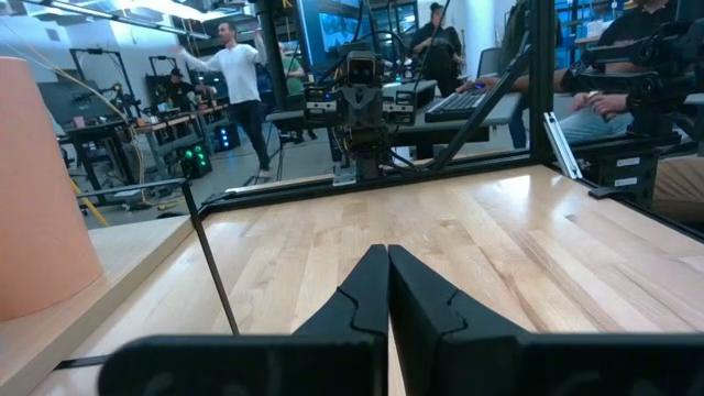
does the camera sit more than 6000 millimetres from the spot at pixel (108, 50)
no
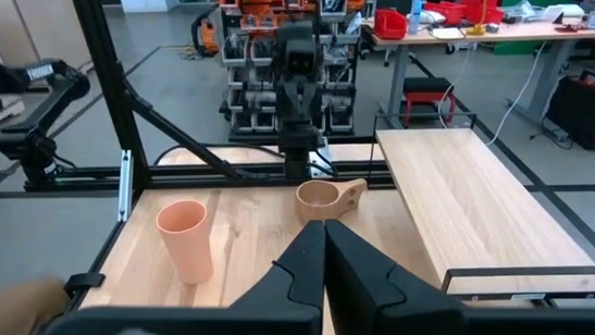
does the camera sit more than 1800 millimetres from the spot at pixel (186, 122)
yes
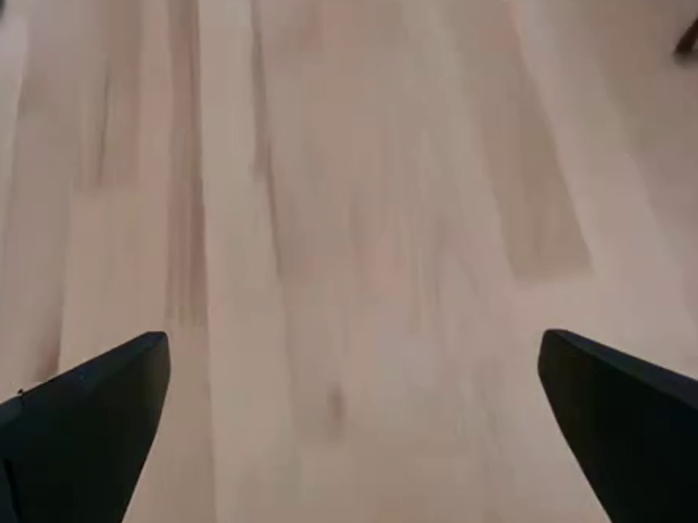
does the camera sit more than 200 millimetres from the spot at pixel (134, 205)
yes
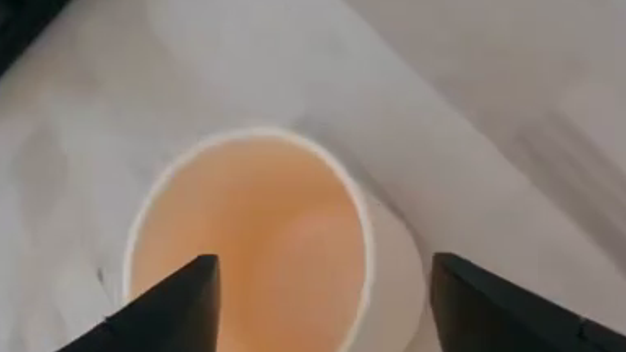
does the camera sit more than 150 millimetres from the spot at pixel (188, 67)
yes
